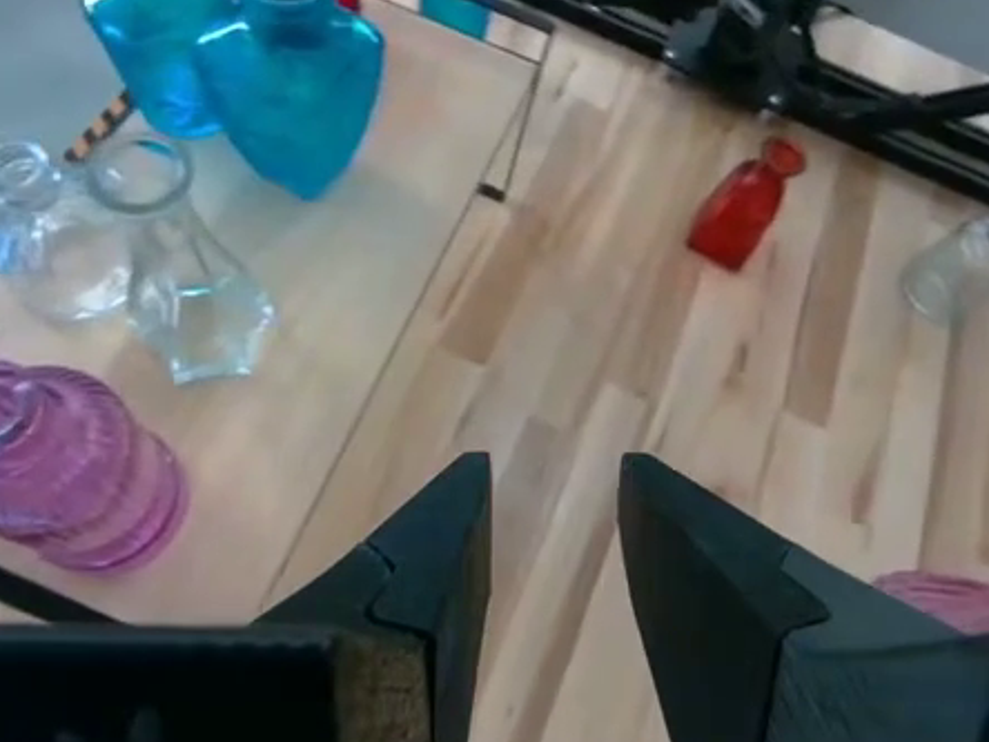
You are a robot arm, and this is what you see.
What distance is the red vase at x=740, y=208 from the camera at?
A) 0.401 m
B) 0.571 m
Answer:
B) 0.571 m
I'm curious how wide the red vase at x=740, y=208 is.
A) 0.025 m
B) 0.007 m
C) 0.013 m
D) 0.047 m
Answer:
D) 0.047 m
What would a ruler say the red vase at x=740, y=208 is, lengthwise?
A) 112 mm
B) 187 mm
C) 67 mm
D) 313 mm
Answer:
A) 112 mm
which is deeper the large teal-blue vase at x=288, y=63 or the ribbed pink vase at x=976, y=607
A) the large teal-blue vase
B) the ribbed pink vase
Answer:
B) the ribbed pink vase
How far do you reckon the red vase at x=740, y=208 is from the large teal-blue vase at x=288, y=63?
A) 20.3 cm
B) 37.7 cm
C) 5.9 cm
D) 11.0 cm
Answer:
B) 37.7 cm
